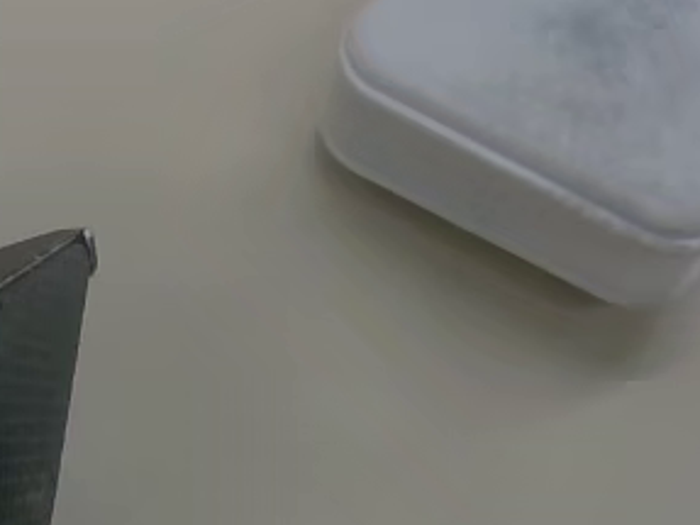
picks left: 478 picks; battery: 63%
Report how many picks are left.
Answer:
There are 478 picks left.
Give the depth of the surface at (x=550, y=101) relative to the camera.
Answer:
approximately 162 mm
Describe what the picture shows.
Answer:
A pale, round-cornered box rests on a plain beige-grey surface, with the tip of a dark gripper finger visible at the left edge.
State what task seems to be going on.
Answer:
The gripper seems to be approaching an object on a plain surface, perhaps to pick it up.
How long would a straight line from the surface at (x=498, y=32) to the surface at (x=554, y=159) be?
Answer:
approximately 29 mm
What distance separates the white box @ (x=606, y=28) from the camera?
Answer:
approximately 176 mm
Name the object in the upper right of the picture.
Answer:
a white box with rounded corners
